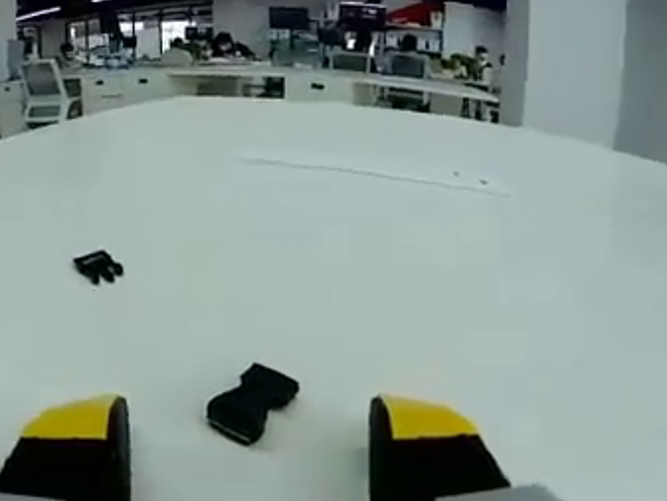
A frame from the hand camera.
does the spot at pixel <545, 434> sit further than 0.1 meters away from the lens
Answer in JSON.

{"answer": true}

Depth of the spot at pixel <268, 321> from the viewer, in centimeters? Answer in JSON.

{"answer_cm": 20.3}

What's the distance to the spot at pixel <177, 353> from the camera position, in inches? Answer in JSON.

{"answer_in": 6.7}

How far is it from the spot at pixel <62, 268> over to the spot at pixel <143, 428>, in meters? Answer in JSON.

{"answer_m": 0.144}

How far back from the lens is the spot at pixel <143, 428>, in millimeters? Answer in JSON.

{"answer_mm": 129}

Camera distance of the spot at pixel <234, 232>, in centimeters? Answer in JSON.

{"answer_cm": 28.8}

